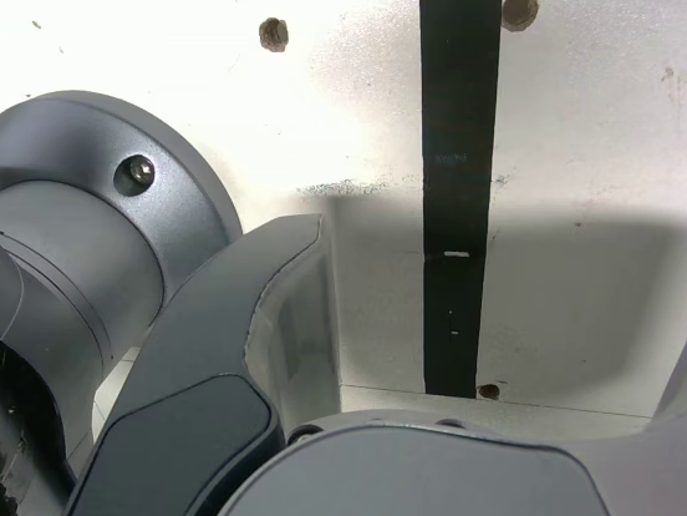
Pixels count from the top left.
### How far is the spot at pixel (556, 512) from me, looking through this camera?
5.2 centimeters from the camera.

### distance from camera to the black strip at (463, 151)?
Roughly 14.4 centimeters from the viewpoint.

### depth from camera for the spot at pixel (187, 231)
Maybe 15.9 centimeters.

